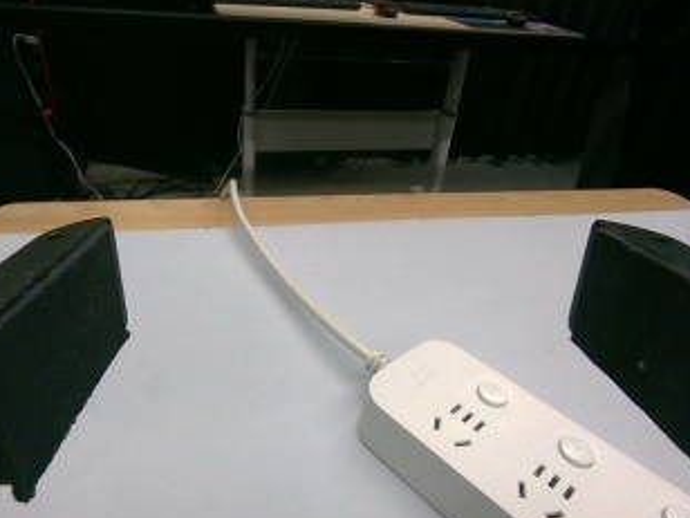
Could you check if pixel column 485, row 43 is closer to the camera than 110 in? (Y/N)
Y.
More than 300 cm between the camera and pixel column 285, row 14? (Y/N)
N.
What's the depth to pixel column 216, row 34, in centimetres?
Approximately 107.8 cm.
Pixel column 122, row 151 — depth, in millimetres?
Approximately 1854 mm.
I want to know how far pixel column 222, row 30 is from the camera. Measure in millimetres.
Approximately 1076 mm.
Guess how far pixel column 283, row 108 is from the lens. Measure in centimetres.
Approximately 204.7 cm.
